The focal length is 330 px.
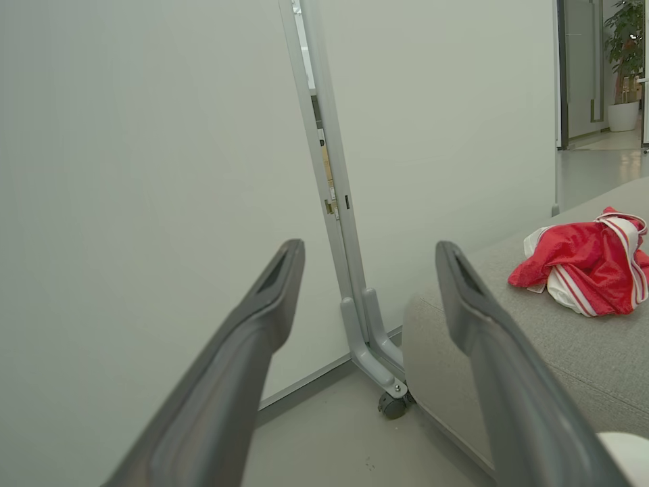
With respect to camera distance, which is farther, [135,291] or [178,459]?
[135,291]

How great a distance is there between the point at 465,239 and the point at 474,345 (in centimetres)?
103.8

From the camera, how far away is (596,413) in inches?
12.95

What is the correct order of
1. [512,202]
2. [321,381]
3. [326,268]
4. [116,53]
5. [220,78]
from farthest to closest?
[512,202] → [321,381] → [326,268] → [220,78] → [116,53]

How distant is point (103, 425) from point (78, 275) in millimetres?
299

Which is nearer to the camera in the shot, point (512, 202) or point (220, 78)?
point (220, 78)

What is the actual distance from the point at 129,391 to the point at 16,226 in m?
0.354

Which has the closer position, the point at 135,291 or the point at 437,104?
the point at 135,291

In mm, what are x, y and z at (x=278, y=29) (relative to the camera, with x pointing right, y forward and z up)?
(-95, 677, 442)

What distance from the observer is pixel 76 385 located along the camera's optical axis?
636 mm

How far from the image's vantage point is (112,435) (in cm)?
67.9

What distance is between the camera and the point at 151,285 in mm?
663

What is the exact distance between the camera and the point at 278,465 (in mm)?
716

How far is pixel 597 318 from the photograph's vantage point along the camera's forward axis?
1.293 ft

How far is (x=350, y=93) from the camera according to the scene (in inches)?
30.27

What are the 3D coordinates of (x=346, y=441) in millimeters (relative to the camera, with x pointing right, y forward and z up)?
(49, 728, -431)

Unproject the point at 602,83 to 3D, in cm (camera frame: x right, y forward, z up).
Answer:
(359.7, 380.3, 208.4)

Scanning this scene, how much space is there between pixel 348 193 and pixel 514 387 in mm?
772

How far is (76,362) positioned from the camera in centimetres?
62.9

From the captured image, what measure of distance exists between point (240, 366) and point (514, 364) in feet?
0.178

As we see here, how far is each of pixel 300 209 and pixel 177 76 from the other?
346 millimetres

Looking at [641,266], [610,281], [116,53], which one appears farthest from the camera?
[116,53]

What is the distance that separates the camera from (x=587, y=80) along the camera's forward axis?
365.0 centimetres
